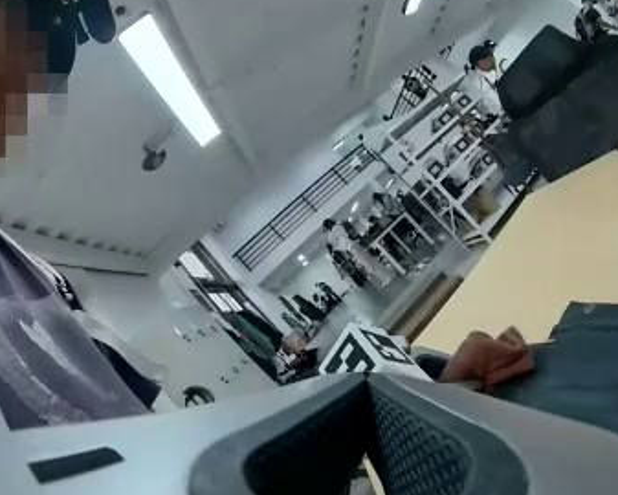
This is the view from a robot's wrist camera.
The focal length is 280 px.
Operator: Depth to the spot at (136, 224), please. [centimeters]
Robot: Approx. 301.9 centimeters.
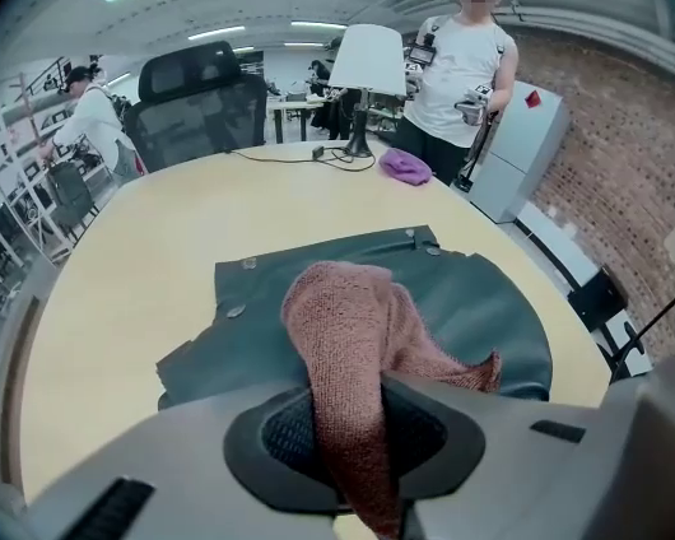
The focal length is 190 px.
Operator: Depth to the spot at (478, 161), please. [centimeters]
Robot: Approx. 221.4 centimeters.
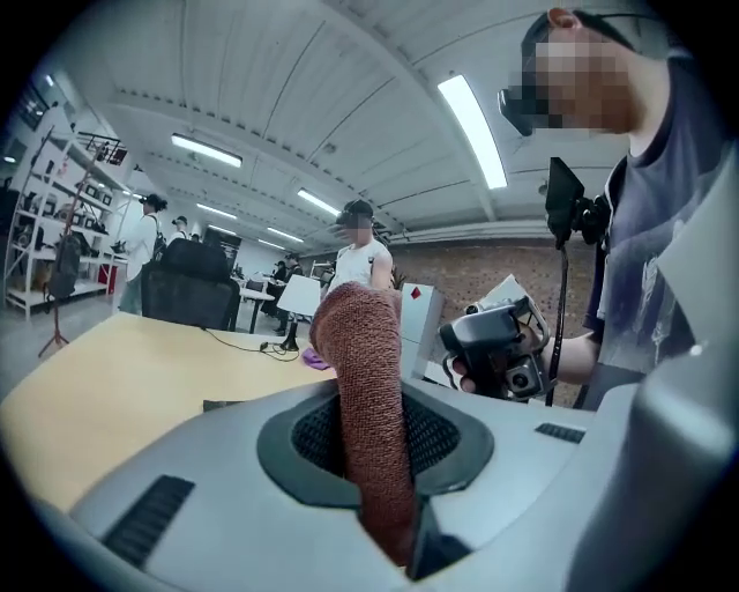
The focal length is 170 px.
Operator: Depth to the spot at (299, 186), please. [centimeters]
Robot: Approx. 304.1 centimeters.
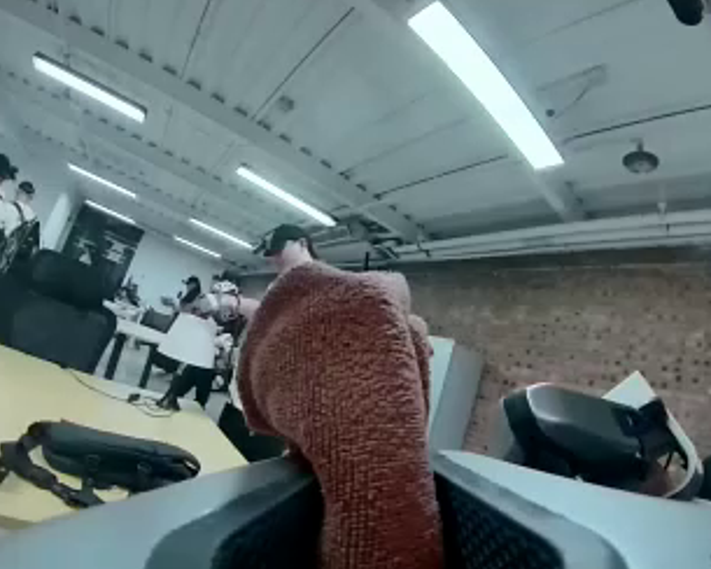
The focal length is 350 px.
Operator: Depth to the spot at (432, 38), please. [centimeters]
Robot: Approx. 137.3 centimeters.
